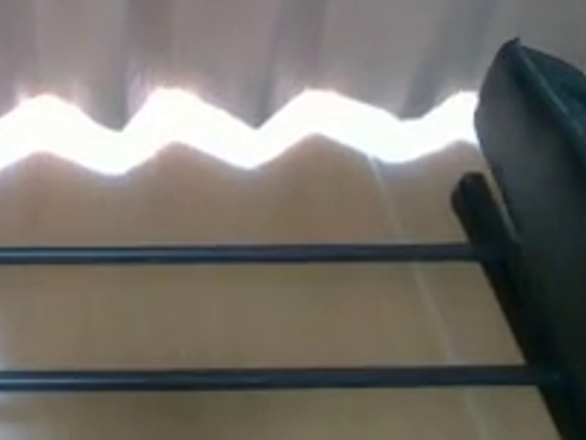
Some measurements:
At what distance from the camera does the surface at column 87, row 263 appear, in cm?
~101 centimetres
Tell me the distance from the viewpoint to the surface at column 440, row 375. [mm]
~988 millimetres
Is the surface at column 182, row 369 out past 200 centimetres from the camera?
no
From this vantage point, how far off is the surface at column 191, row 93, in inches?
~45 inches
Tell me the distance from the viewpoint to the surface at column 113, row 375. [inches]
~36 inches
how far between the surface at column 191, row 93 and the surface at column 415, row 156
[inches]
~11 inches
